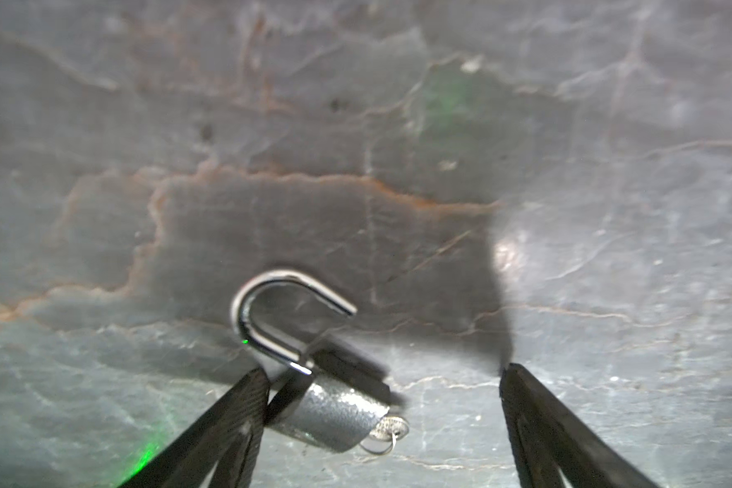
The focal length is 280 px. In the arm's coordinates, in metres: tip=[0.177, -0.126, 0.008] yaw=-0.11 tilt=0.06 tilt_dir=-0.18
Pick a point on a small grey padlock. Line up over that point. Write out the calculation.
Small grey padlock: pixel (332, 406)
Spot straight below the gripper: (382, 387)
Gap right in the image ≈ -0.017 m
Gap up in the image ≈ -0.002 m
Image right, in the arm's axes = (cos(yaw), sin(yaw)) = (cos(-0.11), sin(-0.11)) = (0.994, -0.110)
Image up, in the arm's axes = (-sin(yaw), cos(yaw)) = (0.110, 0.994)
Move = gap right × image right + gap up × image up = -0.017 × (0.994, -0.110) + (-0.002) × (0.110, 0.994) = (-0.017, 0.000) m
New position = tip + move = (0.177, -0.126) + (-0.017, 0.000) = (0.160, -0.126) m
Distance to move = √((-0.017)² + 0.000²) = 0.017 m
Lined up to begin with (within 0.02 m)? 0.017 < 0.02, so yes
